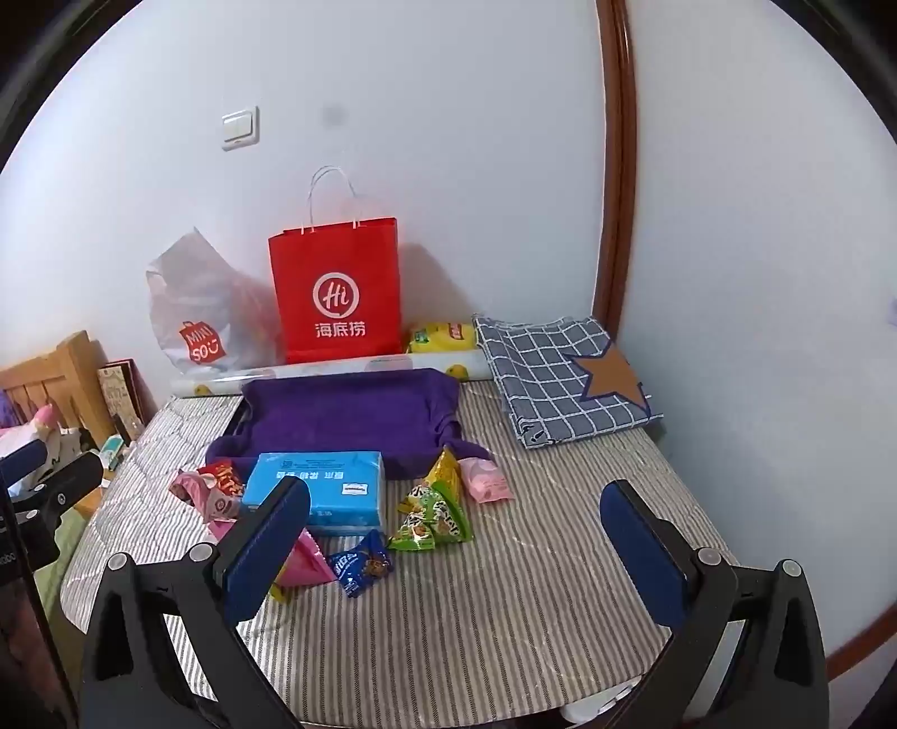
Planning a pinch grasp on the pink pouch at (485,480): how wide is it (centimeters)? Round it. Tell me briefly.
It's about 5 cm across.

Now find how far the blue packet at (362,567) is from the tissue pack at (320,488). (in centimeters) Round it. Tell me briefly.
Just about 9 cm.

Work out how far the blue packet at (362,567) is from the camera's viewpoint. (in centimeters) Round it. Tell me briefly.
Roughly 29 cm from the viewpoint.

